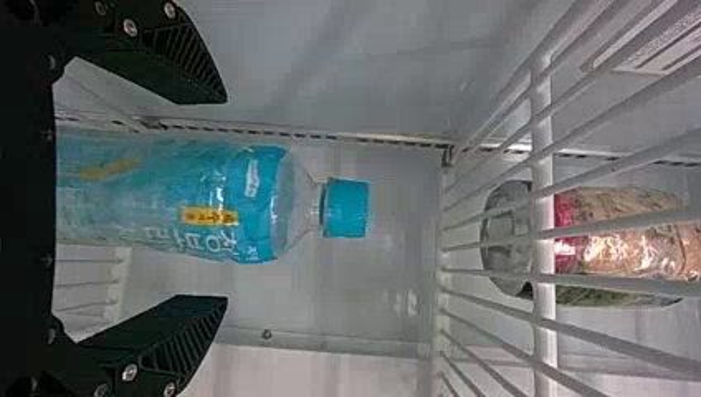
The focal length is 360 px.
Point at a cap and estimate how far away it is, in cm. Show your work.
Location: (346, 192)
Edges: (345, 181), (345, 235)
Size in the image = 235 − 181 = 54 px
Actual size ≈ 2.8 cm
Depth = focal length × actual size ÷ size in the image = 360 × 2.8 ÷ 54 = 18.7 cm
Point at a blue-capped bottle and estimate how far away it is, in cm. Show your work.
Location: (222, 202)
Edges: (206, 258), (216, 142)
Size in the image = √((216 − 206)² + (258 − 142)²) = 116 px
Actual size ≈ 5.6 cm
Depth = focal length × actual size ÷ size in the image = 360 × 5.6 ÷ 116 = 17.4 cm
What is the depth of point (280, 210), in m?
0.167
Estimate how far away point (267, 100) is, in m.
0.266
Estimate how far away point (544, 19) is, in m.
0.160
